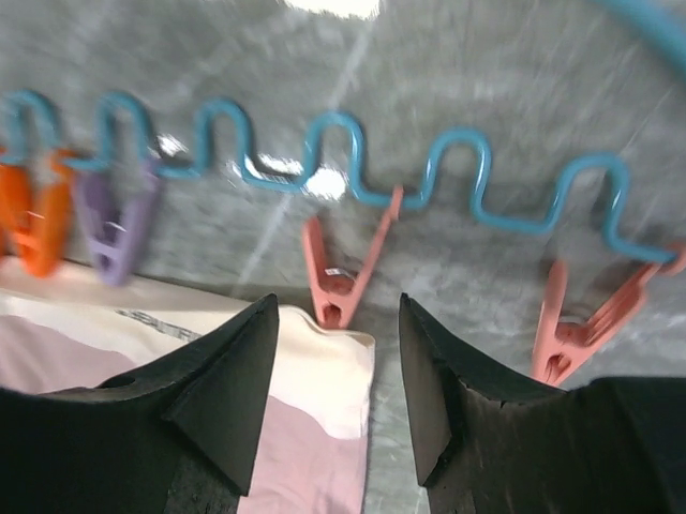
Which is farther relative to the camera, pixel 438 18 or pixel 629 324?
pixel 629 324

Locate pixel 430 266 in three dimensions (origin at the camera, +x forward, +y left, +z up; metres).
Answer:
(0.183, -0.034, -0.005)

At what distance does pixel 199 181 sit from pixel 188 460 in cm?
14.3

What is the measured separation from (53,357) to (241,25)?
24.3 centimetres

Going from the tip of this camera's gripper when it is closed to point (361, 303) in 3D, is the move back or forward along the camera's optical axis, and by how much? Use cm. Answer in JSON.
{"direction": "forward", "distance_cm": 5.0}

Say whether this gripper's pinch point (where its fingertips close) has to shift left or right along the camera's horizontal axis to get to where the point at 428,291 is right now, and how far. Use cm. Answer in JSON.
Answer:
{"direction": "right", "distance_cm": 4.0}

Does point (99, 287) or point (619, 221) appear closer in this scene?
point (619, 221)

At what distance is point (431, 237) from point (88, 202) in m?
0.160

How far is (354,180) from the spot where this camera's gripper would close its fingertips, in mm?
54

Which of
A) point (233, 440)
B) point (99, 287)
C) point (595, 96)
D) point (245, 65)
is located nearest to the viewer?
point (233, 440)

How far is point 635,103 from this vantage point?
139 millimetres

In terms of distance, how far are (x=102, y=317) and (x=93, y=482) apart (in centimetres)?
22.0

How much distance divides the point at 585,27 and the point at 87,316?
27.6cm

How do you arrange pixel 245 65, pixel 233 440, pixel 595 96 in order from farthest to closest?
1. pixel 245 65
2. pixel 595 96
3. pixel 233 440

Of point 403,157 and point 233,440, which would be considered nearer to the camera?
point 233,440

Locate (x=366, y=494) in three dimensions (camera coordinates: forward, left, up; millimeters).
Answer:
(263, -10, -151)

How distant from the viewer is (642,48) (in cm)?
13.2

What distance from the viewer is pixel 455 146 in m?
0.158

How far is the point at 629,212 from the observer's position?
15.5cm

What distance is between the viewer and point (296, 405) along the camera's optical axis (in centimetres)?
23.5

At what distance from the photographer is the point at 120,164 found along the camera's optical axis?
196mm

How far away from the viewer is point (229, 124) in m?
0.175

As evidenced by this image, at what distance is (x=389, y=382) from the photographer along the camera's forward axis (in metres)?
0.218

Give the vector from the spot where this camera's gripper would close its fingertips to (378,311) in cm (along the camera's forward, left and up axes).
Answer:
(5.0, -1.9, -0.8)

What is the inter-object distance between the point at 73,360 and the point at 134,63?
0.638ft

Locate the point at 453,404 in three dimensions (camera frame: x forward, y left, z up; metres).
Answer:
(0.069, -0.017, -0.025)

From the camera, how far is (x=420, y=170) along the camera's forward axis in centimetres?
16.5
